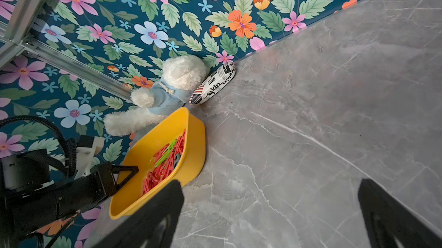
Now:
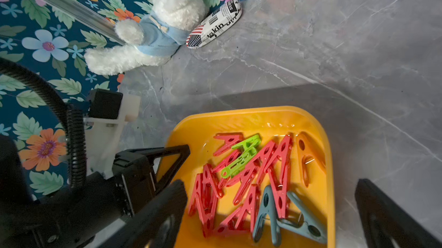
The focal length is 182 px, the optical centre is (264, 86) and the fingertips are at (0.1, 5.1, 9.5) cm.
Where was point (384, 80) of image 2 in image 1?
[347, 127]
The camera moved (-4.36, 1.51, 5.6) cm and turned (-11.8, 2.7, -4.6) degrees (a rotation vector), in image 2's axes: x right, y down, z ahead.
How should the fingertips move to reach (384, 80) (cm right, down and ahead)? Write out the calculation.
In image 1: (347, 127)
Lens distortion: small
Corrected for the turn = (347, 127) rotated by (11.8, -2.7, 4.6) degrees = (333, 94)
Parallax in x = 333 - 384 = -51 px
Pixels from centre = 333 - 264 = 69 px
Depth = (focal length · move right - pixels from centre · move ahead) / parallax = (182 · (-4.36) - 69 · 5.6) / (-51) = (-793.52 - 386.4) / (-51) = -1179.92 / (-51) = 23.1 cm
Right of the camera ≈ 15.2 cm
Down from the camera ≈ -0.6 cm
From the fingertips = (right, down, depth) - fingertips = (15.2, -0.6, 23.1) - (0.1, 5.1, 9.5) = (15.1, -5.7, 13.6) cm
Is that point where the fingertips would close? no
